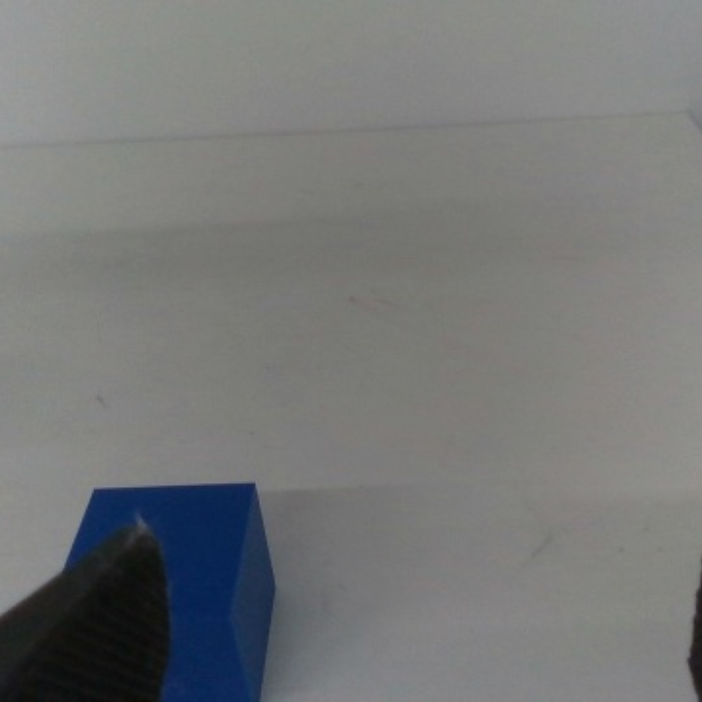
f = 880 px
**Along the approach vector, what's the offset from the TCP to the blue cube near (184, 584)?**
11.1 centimetres

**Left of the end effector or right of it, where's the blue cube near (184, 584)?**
left

